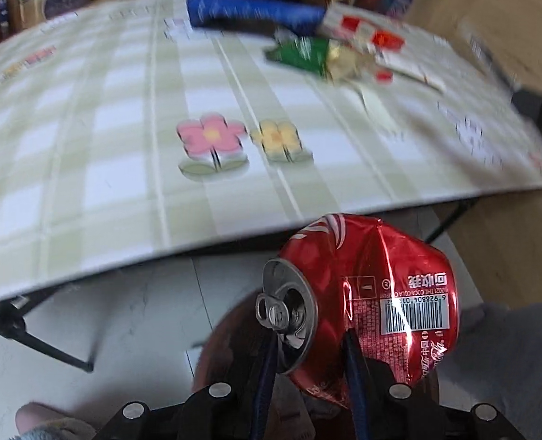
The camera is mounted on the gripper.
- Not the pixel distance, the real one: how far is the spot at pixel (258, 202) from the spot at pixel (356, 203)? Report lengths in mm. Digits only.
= 55
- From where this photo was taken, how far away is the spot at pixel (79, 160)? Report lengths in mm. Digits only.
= 144
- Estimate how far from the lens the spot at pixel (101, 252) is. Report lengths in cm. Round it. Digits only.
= 12
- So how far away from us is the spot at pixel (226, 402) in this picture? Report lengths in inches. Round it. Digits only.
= 3
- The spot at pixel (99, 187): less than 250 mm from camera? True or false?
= true
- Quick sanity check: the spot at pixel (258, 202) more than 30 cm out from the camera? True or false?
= false
